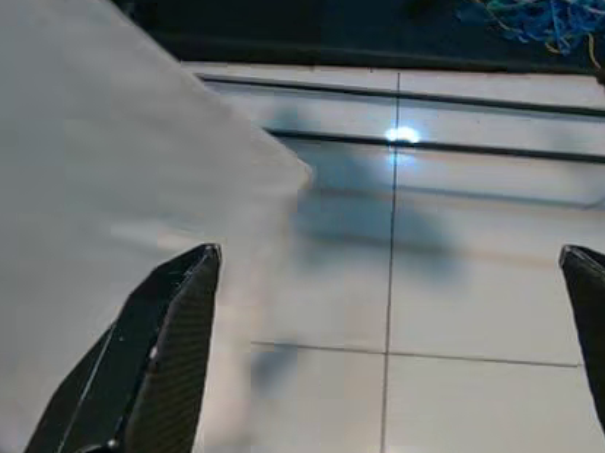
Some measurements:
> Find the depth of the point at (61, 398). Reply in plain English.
The distance between the lens and the point at (61, 398) is 77 mm.
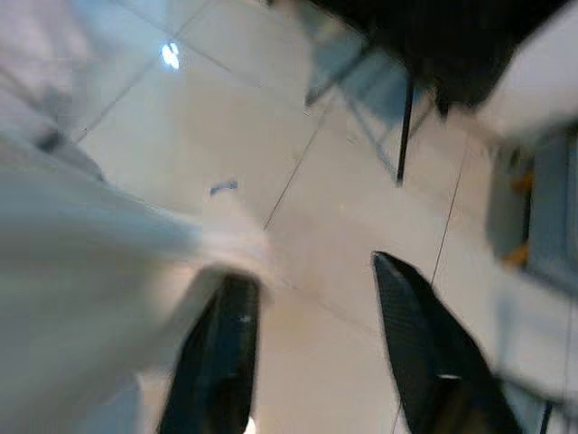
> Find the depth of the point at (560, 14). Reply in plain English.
The distance between the lens and the point at (560, 14) is 798 mm.
